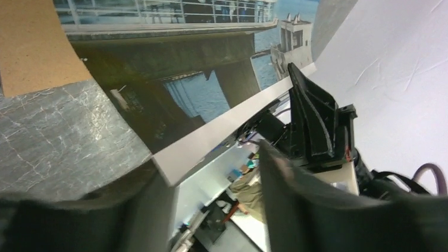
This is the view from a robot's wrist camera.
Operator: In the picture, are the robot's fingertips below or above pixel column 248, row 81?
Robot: Below
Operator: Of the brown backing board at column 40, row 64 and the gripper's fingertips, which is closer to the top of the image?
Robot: The brown backing board at column 40, row 64
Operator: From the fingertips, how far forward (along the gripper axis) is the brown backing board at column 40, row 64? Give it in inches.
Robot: Approximately 1.1 in
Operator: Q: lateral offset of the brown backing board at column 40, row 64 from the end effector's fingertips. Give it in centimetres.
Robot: Left: 9.7 cm
